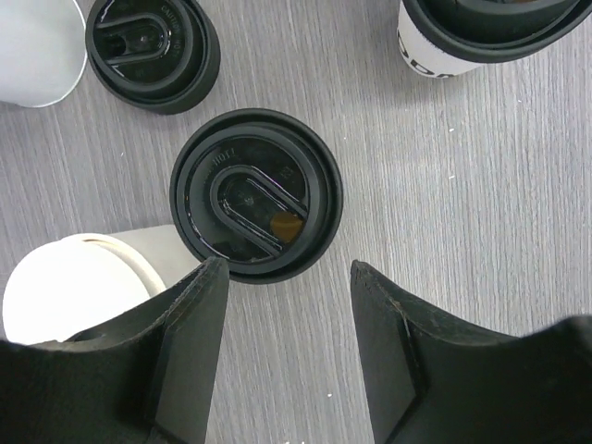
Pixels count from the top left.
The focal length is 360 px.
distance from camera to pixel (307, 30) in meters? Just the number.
0.269

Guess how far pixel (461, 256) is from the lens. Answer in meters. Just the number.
0.281

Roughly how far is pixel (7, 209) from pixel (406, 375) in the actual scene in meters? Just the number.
0.381

